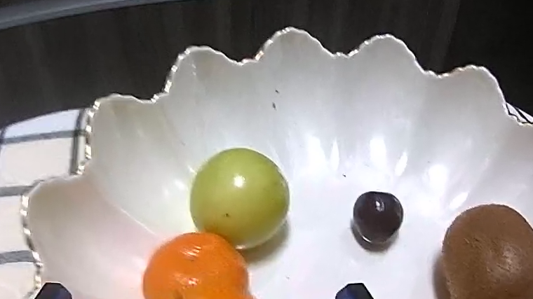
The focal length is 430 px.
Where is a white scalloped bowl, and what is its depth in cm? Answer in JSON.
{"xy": [346, 126], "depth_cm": 26.0}
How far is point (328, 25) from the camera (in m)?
0.732
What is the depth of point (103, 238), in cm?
19.6
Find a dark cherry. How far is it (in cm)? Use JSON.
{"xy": [377, 211], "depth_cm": 20.6}
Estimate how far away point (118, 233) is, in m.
0.204
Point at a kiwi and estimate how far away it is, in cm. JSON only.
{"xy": [494, 258], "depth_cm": 15.3}
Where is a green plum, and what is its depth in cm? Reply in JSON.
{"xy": [241, 195], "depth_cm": 19.5}
